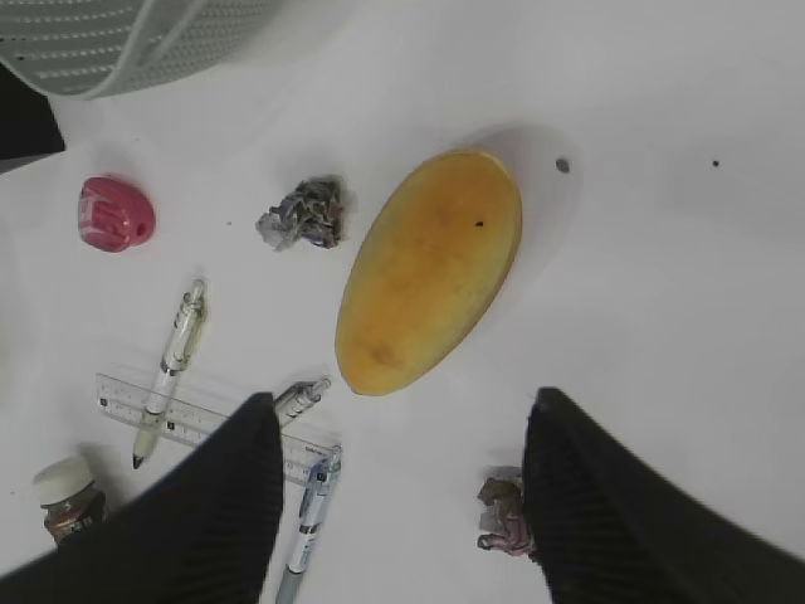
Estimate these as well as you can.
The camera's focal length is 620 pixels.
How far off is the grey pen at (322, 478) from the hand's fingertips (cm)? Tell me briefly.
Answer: About 25.0 cm.
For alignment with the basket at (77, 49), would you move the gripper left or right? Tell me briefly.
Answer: Looks like left.
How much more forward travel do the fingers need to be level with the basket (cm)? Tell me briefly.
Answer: Around 18.1 cm forward.
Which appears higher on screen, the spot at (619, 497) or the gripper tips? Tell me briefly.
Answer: The gripper tips are higher in the picture.
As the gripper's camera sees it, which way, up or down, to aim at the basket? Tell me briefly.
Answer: Looks like up.
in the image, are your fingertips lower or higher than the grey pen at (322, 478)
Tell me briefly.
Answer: In the image, the fingertips appear higher than the grey pen at (322, 478).
